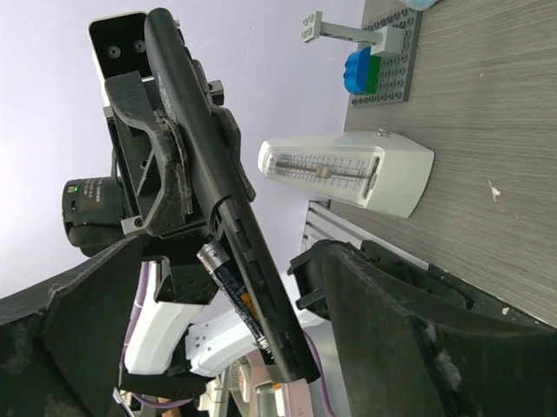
### Tell me whether the white metronome at column 365, row 168 is left or right of the end effector.
right

### please estimate depth for the white metronome at column 365, row 168
Report lengths in centimeters.
46.4 cm

